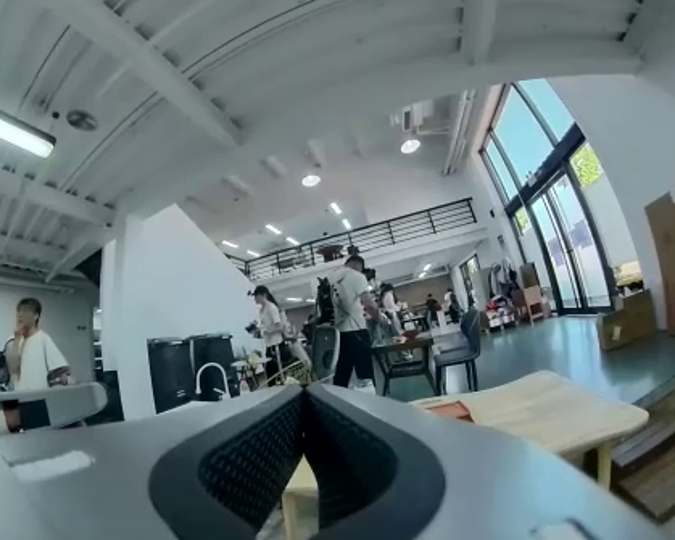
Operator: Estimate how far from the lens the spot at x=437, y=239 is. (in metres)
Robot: I'd estimate 6.559 m.
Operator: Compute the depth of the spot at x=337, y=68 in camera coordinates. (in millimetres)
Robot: 1374 mm, roughly.
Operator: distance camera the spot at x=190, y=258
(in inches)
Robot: Maybe 143.2 in.
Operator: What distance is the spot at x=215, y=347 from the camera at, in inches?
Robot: Approximately 119.9 in.
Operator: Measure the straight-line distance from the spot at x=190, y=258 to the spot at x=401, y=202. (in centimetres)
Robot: Close to 562.9 cm.
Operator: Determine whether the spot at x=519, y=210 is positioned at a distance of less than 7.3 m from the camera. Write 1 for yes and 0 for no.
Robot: 1
